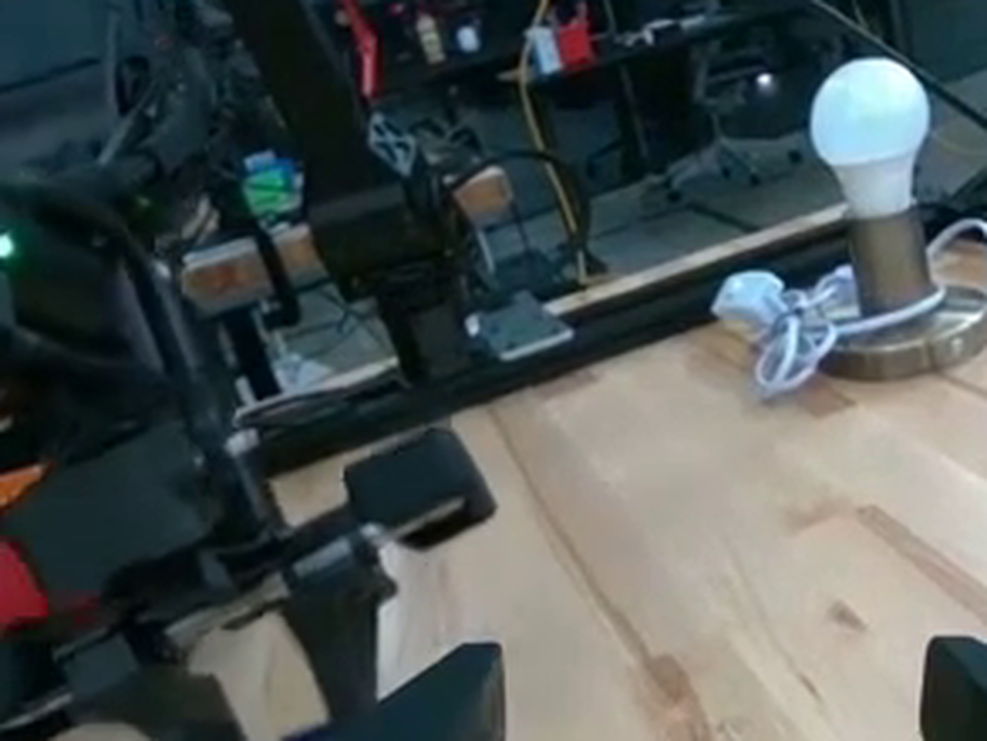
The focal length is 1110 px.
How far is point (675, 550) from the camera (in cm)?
47.2
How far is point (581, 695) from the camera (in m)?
0.394
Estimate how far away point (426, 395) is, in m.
0.707
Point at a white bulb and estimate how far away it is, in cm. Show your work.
Location: (867, 106)
Edges: (869, 58), (869, 217)
Apparent size = 217 - 58 = 159 px
Actual size ≈ 8.1 cm
Depth = focal length · actual size / apparent size = 1110 · 8.1 / 159 = 56.5 cm
